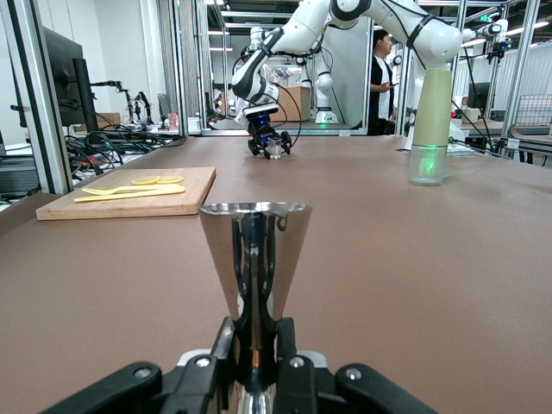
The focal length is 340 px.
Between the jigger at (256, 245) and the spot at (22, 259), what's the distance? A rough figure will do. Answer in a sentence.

distance from the jigger at (256, 245) to the spot at (22, 259) is roughly 0.39 m

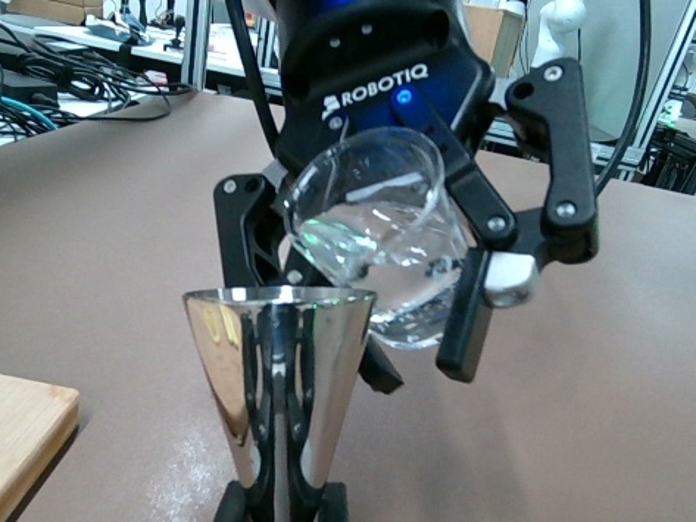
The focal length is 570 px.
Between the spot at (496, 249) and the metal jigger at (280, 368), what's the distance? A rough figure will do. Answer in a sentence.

distance from the spot at (496, 249) to the metal jigger at (280, 368) is roughly 0.10 m

